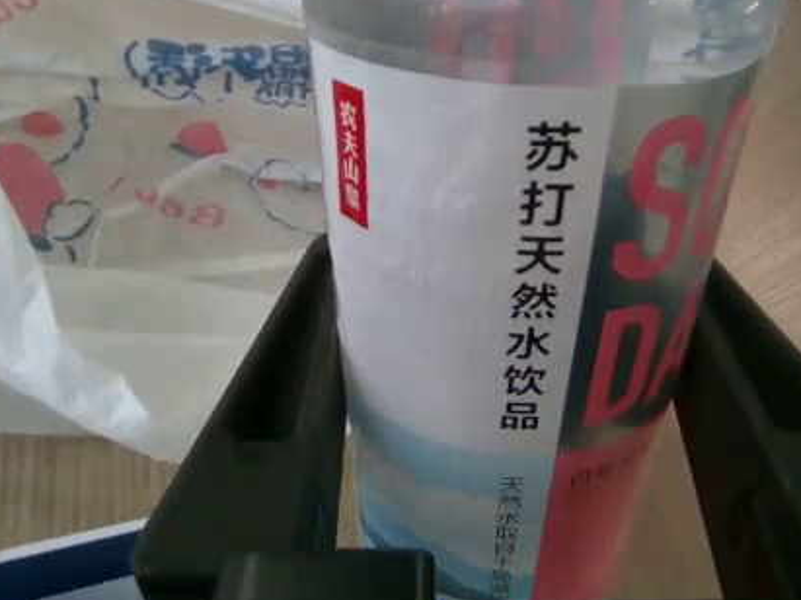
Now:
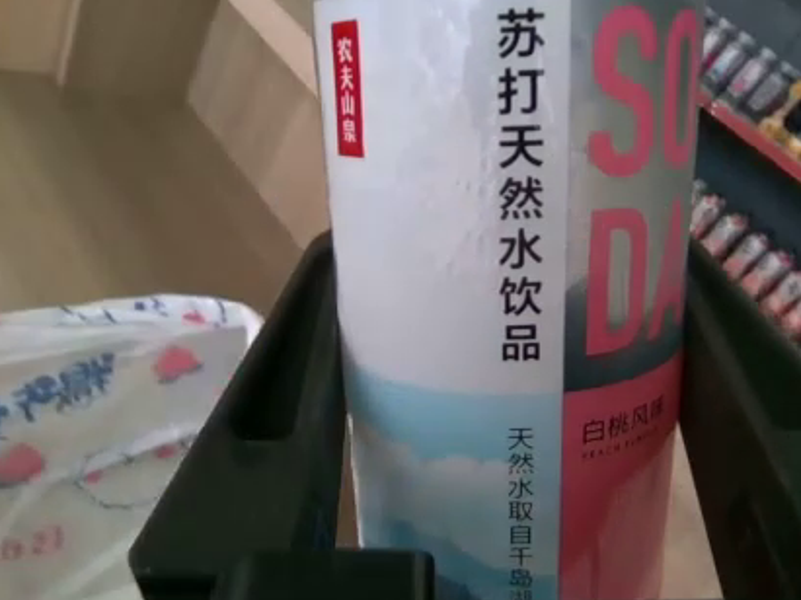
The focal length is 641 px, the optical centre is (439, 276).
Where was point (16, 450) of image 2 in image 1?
[203, 125]
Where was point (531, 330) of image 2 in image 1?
moved
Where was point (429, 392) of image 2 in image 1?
moved
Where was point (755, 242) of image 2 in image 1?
out of view
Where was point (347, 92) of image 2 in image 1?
on the gripper
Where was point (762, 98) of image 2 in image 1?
out of view
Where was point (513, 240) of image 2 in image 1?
moved
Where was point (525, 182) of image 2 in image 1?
moved
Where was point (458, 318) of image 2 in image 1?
moved
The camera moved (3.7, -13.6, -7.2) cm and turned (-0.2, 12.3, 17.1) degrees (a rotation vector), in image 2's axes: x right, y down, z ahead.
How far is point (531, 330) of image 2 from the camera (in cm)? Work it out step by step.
In image 1: it moved, so can't triangulate
Depth by eye ≈ 8.0 cm
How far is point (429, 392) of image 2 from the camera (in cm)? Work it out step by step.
In image 1: it moved, so can't triangulate
Depth by eye ≈ 8.5 cm
